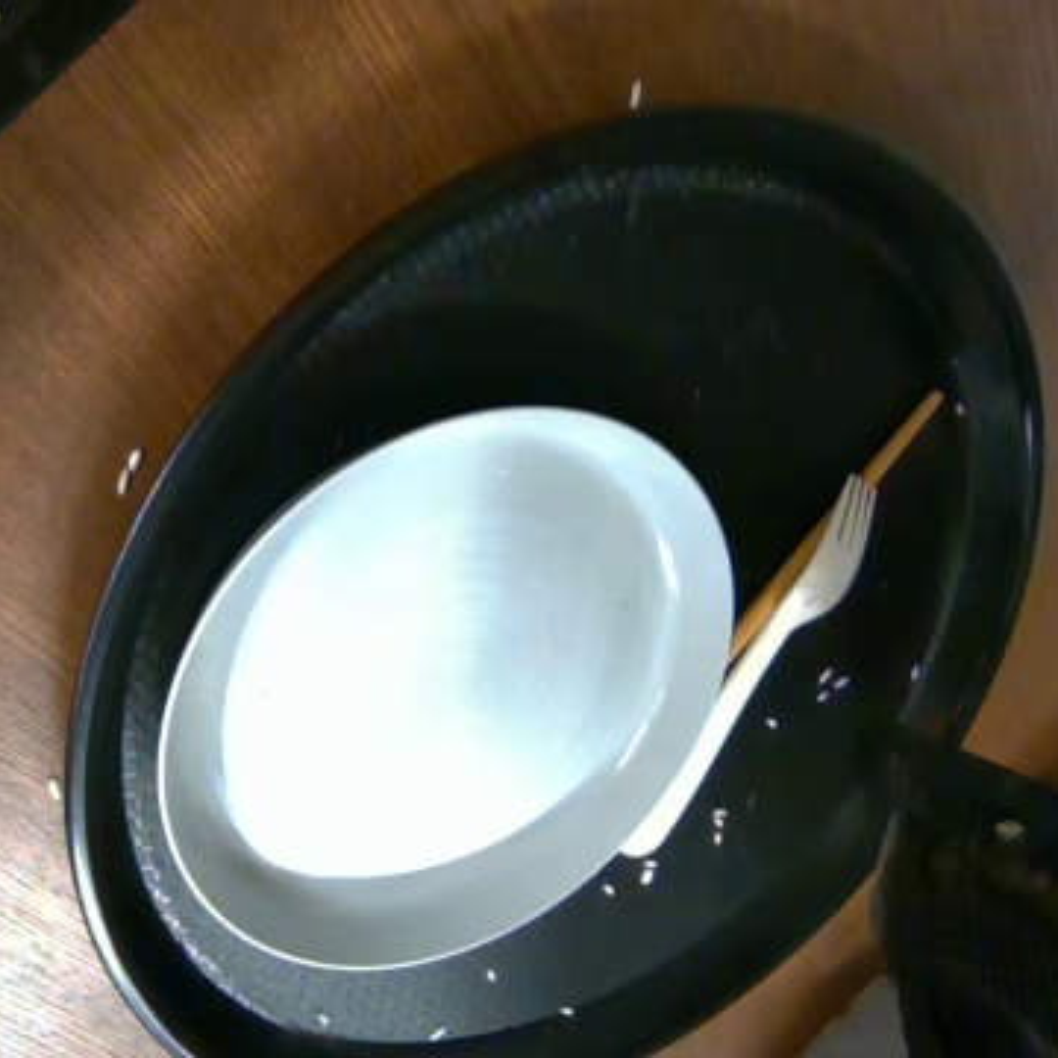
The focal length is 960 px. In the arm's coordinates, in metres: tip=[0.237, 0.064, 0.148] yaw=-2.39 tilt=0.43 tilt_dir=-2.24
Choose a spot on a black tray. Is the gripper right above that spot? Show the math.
Black tray: at (695, 274)
Going straight down, the gripper lands at: (146, 433)
Gap right in the image ~ 0.157 m
Gap up in the image ~ 0.031 m
Image right, in the arm's axes = (cos(yaw), sin(yaw)) = (cos(-2.39), sin(-2.39)) = (-0.731, -0.683)
Image up, in the arm's axes = (-sin(yaw), cos(yaw)) = (0.683, -0.731)
Move = gap right * image right + gap up * image up = 0.157 * (-0.731, -0.683) + 0.031 * (0.683, -0.731) = (-0.094, -0.130) m
New position = tip + move = (0.237, 0.064) + (-0.094, -0.130) = (0.143, -0.066) m
Distance to move = sqrt((-0.094)**2 + (-0.130)**2) = 0.160 m
Lined up (within 0.02 m)? 0.160 >= 0.02, so no
